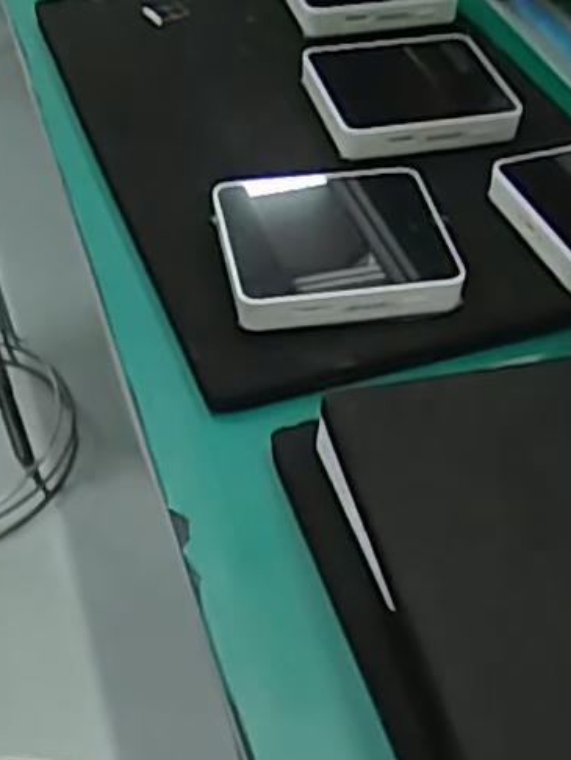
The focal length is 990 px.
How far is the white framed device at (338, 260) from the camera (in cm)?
44.6
